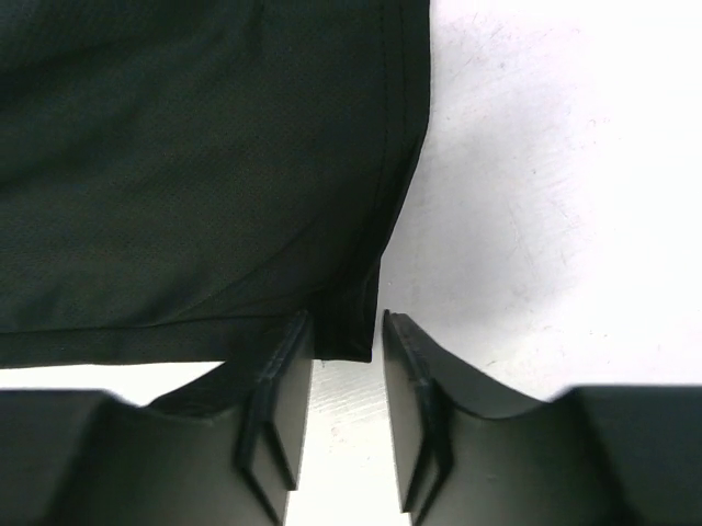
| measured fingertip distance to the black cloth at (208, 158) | 2.6 inches |
